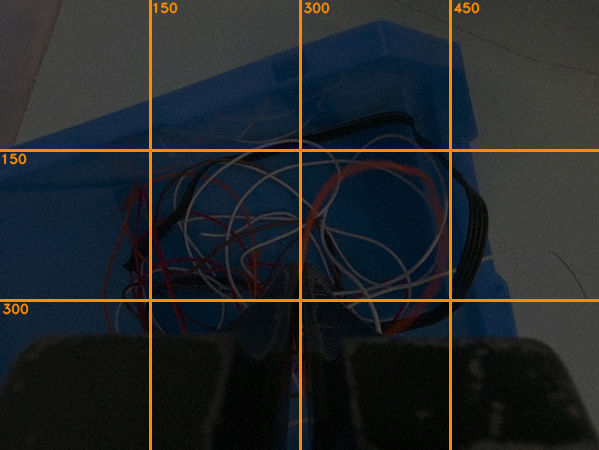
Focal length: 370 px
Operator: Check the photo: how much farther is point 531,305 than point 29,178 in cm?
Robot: Something like 6.8 cm.
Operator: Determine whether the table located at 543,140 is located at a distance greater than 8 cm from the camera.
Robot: Yes.
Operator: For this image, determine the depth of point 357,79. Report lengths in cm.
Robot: I'd estimate 13.1 cm.
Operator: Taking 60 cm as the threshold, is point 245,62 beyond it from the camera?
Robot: No.
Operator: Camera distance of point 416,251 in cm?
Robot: It's about 22.1 cm away.
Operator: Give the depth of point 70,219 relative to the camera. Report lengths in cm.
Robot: Its depth is about 21.0 cm.
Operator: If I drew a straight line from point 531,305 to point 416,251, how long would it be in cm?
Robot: Around 7.9 cm, point to point.
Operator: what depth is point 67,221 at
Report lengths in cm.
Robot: That's 20.7 cm.
